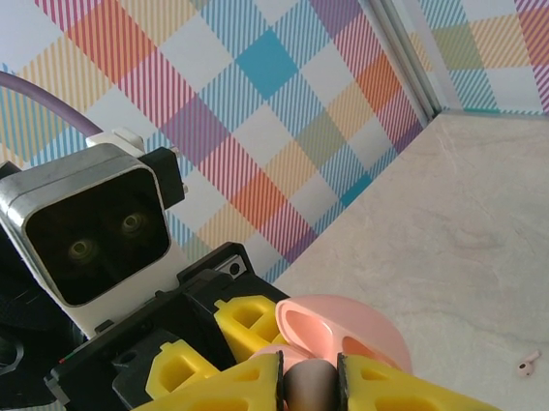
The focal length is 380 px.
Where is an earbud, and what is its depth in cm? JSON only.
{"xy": [526, 366], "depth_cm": 38.4}
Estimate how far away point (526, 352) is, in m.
0.40
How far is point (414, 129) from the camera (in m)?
0.87
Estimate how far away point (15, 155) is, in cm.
53.6
